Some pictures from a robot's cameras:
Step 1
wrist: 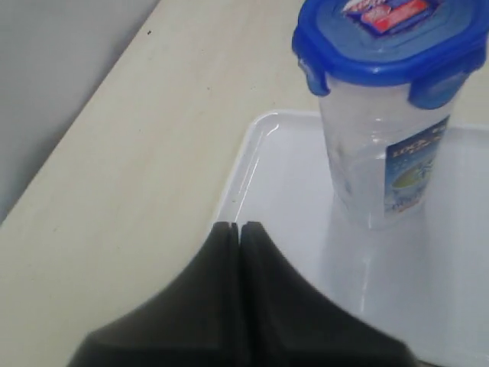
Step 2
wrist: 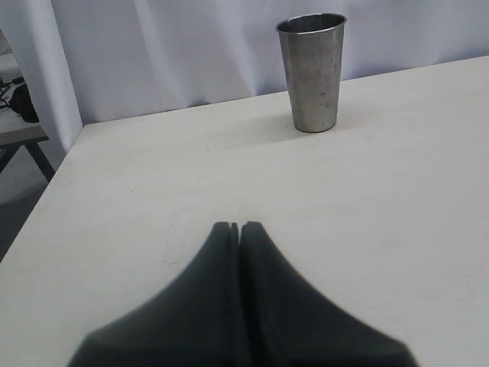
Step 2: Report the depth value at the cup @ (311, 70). 0.479 metres
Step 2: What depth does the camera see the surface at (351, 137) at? 0.504 metres
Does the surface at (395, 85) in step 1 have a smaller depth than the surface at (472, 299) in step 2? yes
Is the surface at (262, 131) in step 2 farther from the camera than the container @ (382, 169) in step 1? yes
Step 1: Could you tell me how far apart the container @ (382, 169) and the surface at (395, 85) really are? 0.077 metres
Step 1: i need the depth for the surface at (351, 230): 0.298 metres
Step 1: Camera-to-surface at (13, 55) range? 0.402 metres
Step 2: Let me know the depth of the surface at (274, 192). 0.433 metres
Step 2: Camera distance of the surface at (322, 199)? 0.410 metres
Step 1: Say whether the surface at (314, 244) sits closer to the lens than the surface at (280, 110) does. yes
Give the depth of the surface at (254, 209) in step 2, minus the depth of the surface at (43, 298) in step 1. 0.068 metres
